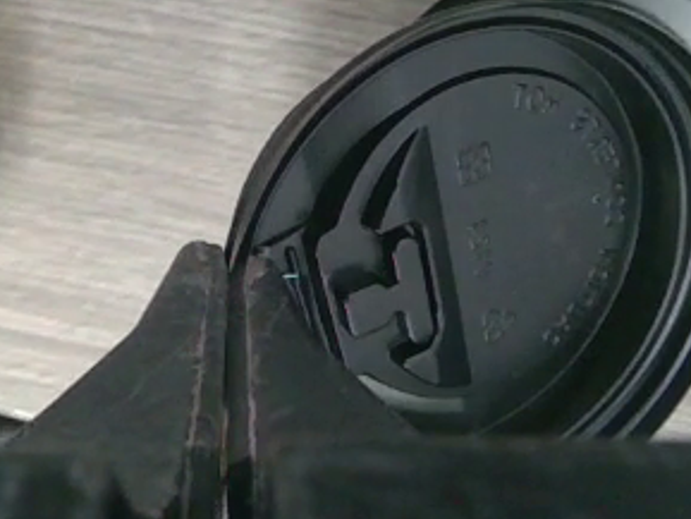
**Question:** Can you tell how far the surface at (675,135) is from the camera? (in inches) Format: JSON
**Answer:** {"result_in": 6.5}

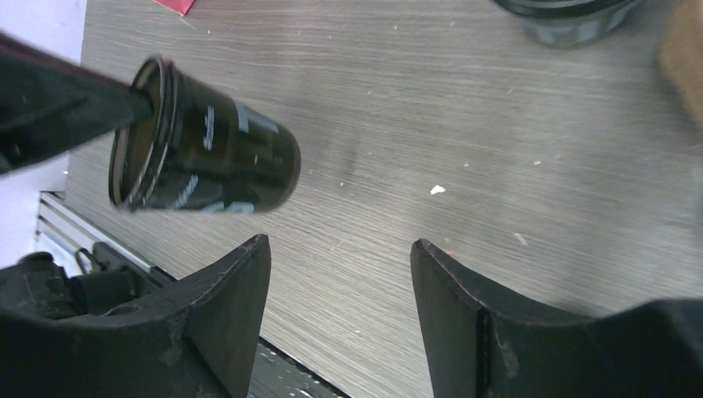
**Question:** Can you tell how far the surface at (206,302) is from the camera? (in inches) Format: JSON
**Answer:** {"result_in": 3.3}

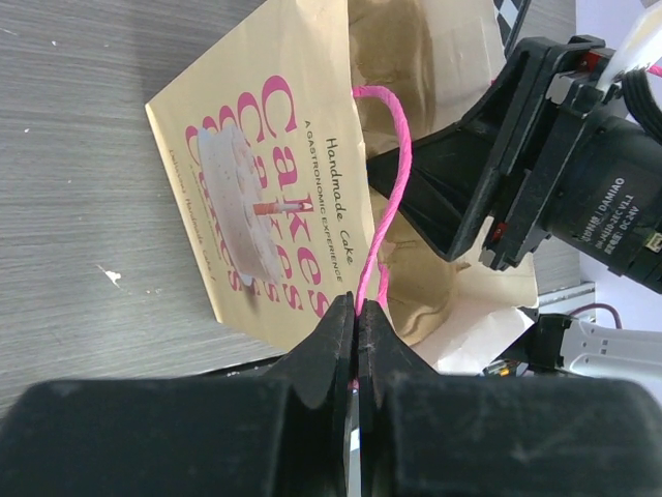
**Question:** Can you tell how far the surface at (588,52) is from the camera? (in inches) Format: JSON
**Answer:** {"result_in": 6.4}

